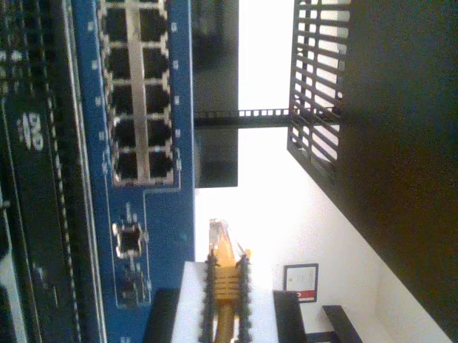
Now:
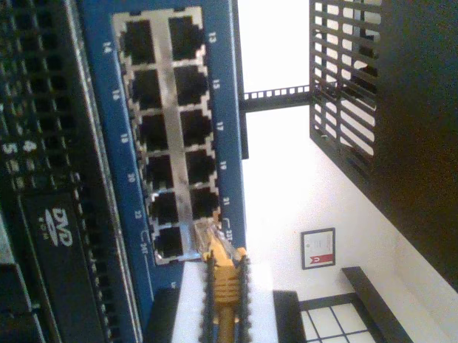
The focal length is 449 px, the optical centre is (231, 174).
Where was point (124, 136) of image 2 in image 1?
[94, 61]
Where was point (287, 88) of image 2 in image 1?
[273, 110]
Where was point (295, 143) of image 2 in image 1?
[284, 175]
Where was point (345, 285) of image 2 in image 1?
[325, 323]
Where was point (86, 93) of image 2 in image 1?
[66, 17]
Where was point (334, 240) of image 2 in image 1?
[316, 276]
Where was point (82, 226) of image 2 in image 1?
[52, 132]
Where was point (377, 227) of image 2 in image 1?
[359, 266]
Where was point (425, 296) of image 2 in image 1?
[403, 339]
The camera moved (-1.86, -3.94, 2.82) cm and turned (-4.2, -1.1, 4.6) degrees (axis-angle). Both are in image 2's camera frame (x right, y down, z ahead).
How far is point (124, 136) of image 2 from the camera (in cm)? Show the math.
Same point in image 1: (94, 61)
Lens distortion: small
Without the rotation = (94, 61) rotated by (4.2, 1.1, -4.6) degrees = (91, 37)
Shift in y = 37 - 136 = -99 px
Pixels from centre = 37 - 174 = -137 px
Depth = (focal length * move down - pixels from centre * move ahead) / shift = (449 * (-3.94) - (-137) * 2.82) / (-99) = (-1769.06 - (-386.34)) / (-99) = -1382.72 / (-99) = 14.0 cm
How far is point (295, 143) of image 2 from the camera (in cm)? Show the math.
Same point in image 1: (284, 175)
Lens distortion: small
Without the rotation = (284, 175) rotated by (4.2, 1.1, -4.6) degrees = (292, 137)
Shift in y = 137 - 143 = -6 px, too small to triangulate
Depth: about 287.1 cm
